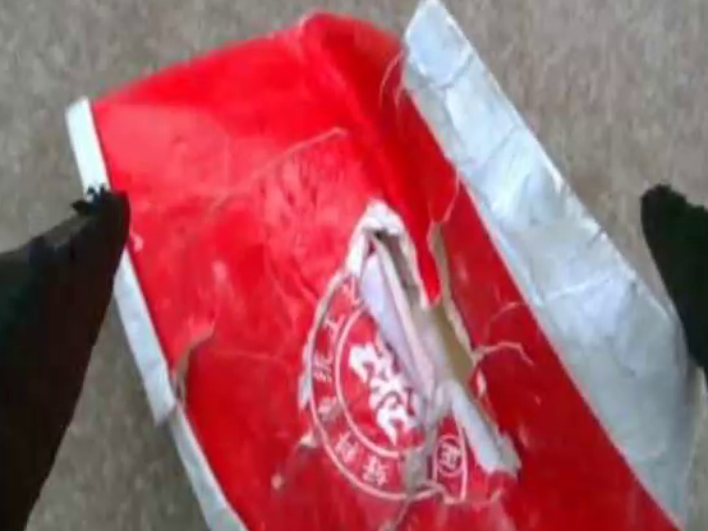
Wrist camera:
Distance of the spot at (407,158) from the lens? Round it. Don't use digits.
Thirteen centimetres
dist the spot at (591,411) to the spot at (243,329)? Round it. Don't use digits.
Seven centimetres
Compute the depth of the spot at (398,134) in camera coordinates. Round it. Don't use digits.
Thirteen centimetres
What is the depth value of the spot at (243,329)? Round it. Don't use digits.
Thirteen centimetres
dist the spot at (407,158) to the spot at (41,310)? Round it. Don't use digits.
Seven centimetres
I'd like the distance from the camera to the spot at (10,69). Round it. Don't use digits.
Sixteen centimetres
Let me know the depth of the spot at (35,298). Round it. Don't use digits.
Nine centimetres
